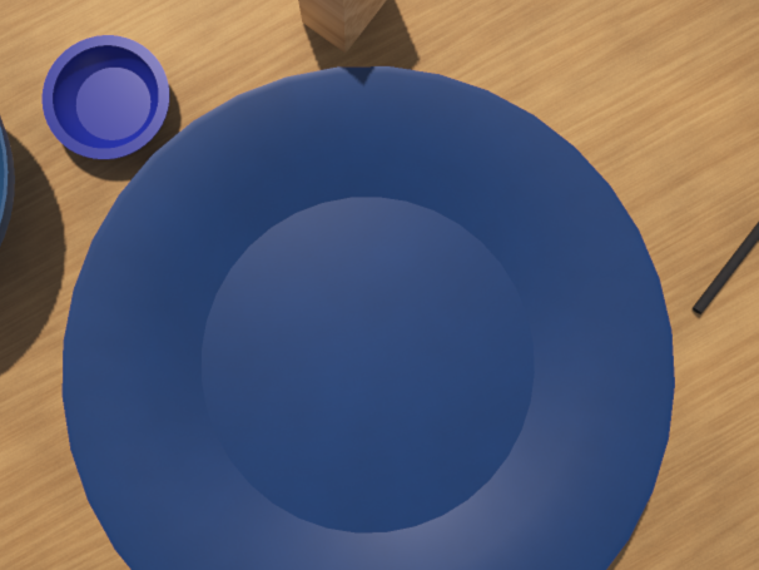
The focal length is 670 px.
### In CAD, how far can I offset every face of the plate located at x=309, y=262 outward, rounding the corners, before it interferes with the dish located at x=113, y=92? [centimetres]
1 centimeter

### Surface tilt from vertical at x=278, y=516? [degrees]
71 degrees

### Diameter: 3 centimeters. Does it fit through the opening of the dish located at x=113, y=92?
Yes

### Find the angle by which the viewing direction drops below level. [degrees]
86 degrees

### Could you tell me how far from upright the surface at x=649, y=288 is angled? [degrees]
76 degrees

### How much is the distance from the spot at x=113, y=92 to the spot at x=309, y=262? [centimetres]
11 centimeters

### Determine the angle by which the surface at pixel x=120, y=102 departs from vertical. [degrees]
90 degrees

